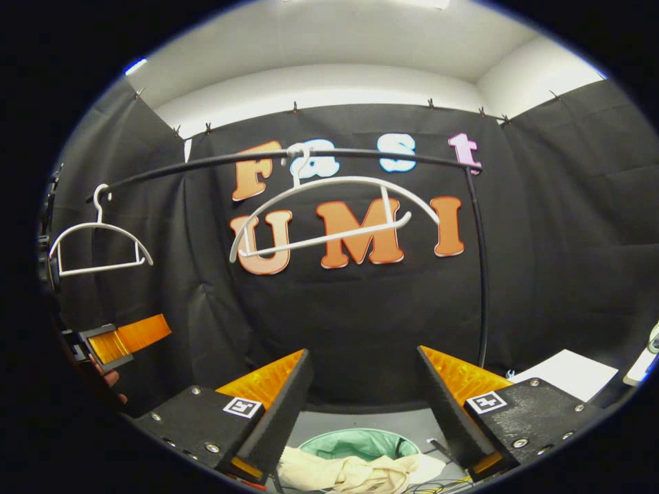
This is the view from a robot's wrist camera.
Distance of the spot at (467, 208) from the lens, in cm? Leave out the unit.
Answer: 94
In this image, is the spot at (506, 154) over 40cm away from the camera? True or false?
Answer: True
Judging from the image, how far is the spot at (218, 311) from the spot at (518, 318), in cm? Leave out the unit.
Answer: 179
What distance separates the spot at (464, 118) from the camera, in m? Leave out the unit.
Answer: 0.92
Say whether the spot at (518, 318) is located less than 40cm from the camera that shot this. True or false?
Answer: False
